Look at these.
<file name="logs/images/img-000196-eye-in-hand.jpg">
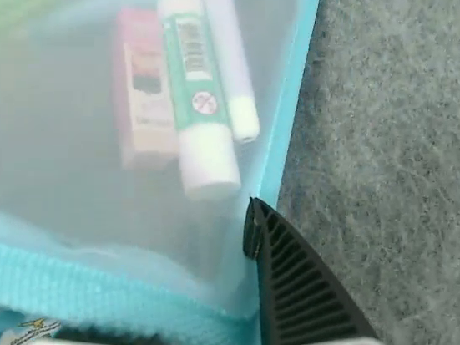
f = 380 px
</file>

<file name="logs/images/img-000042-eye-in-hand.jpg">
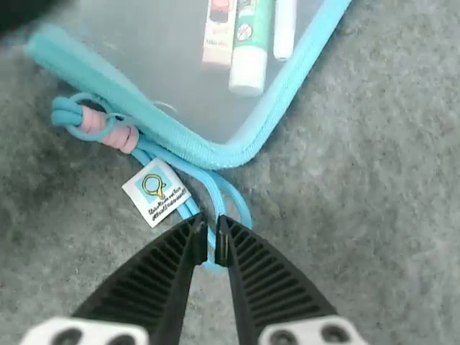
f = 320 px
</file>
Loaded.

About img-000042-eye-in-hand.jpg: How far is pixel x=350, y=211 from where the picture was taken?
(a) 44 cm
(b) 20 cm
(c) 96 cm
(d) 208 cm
(b) 20 cm
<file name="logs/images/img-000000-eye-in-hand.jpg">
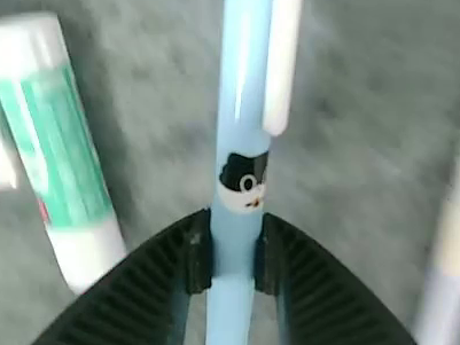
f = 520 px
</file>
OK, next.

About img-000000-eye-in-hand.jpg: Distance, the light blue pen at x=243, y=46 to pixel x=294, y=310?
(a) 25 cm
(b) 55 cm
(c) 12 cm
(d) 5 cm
(d) 5 cm
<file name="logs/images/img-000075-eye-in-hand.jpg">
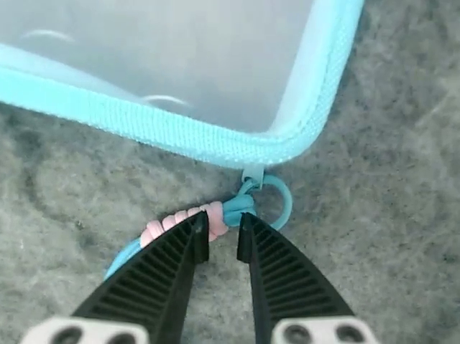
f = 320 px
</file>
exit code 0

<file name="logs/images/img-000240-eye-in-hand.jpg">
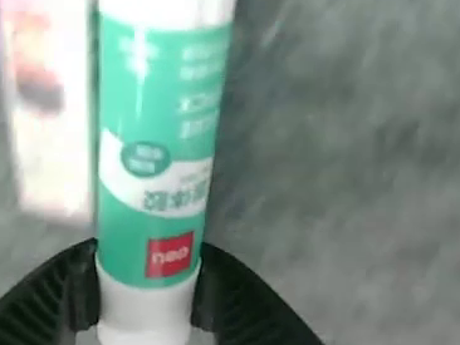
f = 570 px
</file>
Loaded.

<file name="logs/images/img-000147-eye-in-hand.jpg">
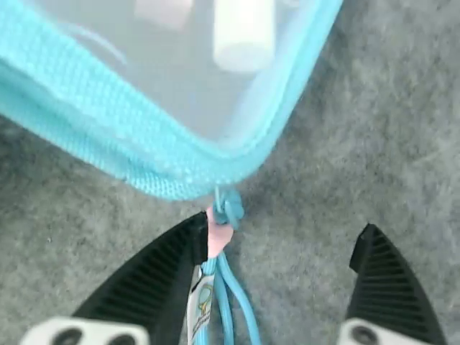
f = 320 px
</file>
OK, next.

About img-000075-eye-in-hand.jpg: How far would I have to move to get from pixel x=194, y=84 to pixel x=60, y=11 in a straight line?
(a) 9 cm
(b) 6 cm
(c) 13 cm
(b) 6 cm
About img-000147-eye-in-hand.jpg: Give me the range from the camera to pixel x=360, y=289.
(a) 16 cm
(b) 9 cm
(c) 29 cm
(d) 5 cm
(b) 9 cm
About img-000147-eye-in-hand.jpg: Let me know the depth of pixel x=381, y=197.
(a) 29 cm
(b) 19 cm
(b) 19 cm
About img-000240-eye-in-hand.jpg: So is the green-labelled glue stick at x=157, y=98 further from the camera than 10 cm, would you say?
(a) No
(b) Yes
(a) No
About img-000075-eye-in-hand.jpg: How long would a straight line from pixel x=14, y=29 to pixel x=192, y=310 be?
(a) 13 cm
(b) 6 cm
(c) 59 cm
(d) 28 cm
(a) 13 cm
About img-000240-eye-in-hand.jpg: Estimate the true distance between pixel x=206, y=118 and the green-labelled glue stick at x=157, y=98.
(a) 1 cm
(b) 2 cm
(a) 1 cm
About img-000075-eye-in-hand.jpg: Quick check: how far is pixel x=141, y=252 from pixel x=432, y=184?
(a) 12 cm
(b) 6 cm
(a) 12 cm
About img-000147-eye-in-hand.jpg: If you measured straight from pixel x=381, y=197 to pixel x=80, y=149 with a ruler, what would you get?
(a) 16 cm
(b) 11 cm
(a) 16 cm
